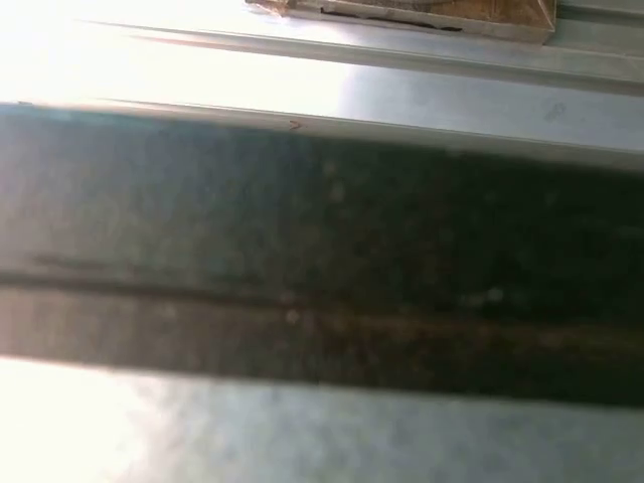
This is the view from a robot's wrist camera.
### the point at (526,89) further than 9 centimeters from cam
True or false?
true

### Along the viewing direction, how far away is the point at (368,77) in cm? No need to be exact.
20

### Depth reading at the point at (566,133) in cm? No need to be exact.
20

